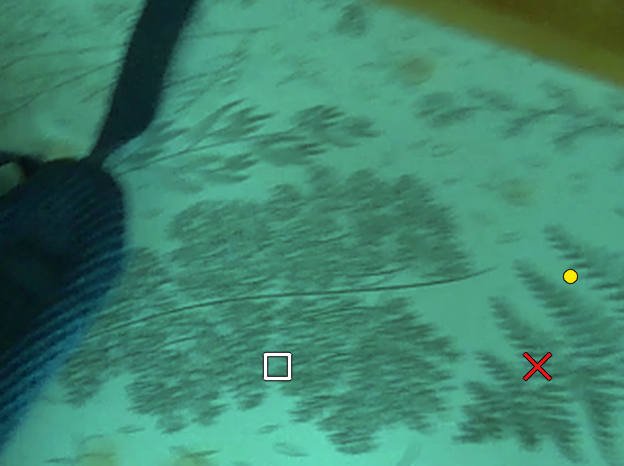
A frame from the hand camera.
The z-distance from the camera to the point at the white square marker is 26 centimeters.
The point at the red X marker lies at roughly 26 centimeters from the camera.
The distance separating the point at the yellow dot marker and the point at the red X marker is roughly 4 centimeters.
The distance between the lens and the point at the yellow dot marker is 28 centimeters.
